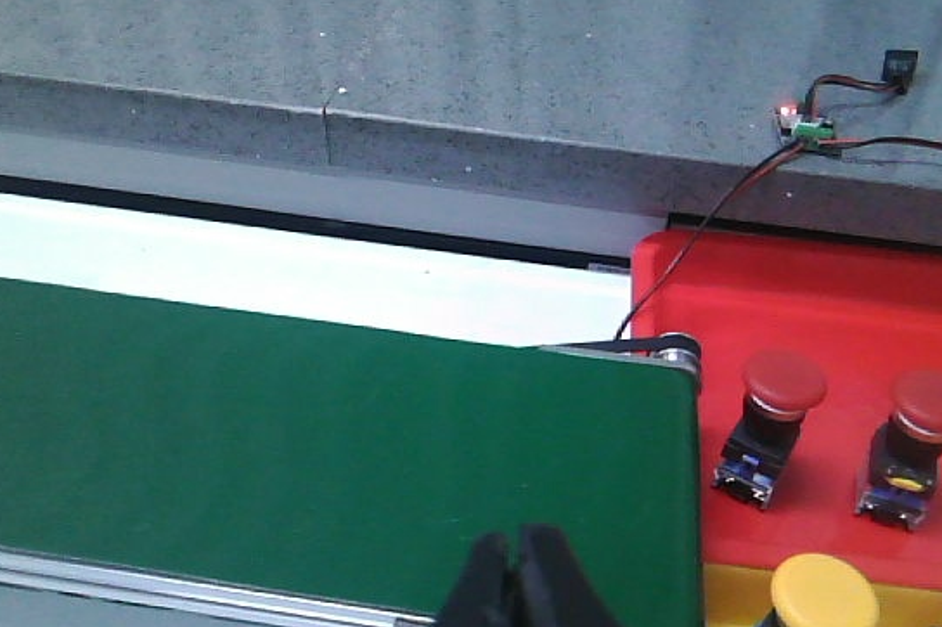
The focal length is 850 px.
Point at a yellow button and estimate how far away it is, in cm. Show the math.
Location: (828, 608)
Endpoints: (777, 617), (869, 586)
Span in pixels = √((869 − 777)² + (617 − 586)²) = 97 px
Physical span ≈ 3.7 cm
Depth = focal length × physical span / span in pixels = 850 × 3.7 / 97 = 32.4 cm
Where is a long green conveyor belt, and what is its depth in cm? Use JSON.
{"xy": [246, 449], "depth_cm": 35.8}
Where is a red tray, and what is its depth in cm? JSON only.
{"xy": [878, 314], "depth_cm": 54.9}
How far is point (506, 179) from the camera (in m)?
0.532
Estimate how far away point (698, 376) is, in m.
0.408
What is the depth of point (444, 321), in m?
0.530
